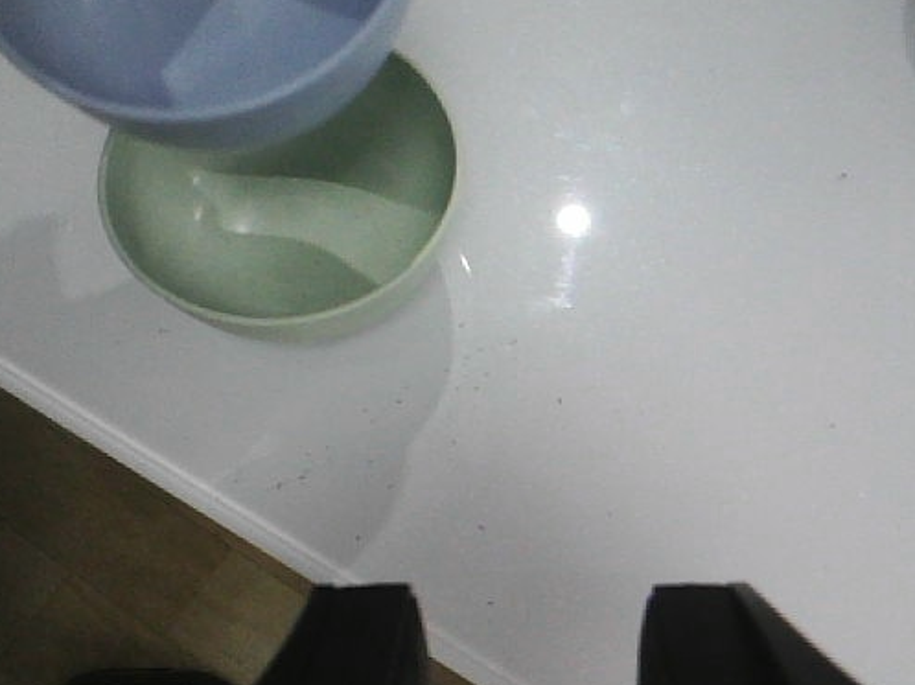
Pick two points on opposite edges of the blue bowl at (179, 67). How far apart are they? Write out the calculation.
Real span ≈ 10.4 cm
Edges: (21, 69), (378, 69)
Span in the image = 378 - 21 = 357 px
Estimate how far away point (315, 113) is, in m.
0.276
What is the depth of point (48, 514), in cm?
112.7
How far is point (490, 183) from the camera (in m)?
0.404
